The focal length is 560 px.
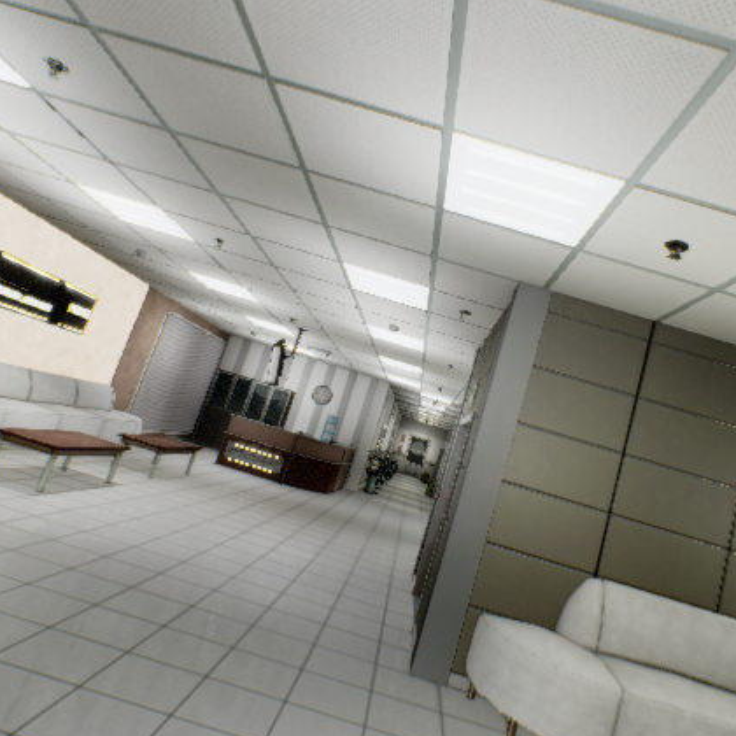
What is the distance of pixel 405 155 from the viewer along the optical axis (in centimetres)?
330

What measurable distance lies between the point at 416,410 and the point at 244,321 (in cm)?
1364

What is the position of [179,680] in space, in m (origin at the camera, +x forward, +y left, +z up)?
(3.46, 1.06, -1.80)

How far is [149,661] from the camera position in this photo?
360 cm

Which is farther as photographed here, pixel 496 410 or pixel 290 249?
pixel 290 249

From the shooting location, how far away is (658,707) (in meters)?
3.43

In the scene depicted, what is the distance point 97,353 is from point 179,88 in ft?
29.3

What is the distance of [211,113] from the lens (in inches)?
143

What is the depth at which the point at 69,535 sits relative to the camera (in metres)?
5.56

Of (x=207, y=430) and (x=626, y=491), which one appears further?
(x=207, y=430)

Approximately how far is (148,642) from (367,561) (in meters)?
4.37

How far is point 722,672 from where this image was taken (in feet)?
13.0

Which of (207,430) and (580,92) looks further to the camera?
(207,430)

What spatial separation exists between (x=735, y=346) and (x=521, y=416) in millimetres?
1980

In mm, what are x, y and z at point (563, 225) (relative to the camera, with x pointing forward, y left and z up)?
(3471, -1273, 928)

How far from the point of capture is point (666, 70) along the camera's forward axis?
1.99 meters

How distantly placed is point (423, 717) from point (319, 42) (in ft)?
13.2

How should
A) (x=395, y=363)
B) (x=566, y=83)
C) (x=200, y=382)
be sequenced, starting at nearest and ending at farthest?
(x=566, y=83) < (x=395, y=363) < (x=200, y=382)

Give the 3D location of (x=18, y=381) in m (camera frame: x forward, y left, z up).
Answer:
(9.21, 5.23, -0.17)

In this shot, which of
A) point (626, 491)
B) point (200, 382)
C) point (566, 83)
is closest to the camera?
point (566, 83)

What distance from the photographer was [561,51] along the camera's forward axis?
2.09 meters

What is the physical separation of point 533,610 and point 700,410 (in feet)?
7.09

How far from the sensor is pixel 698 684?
3829 millimetres
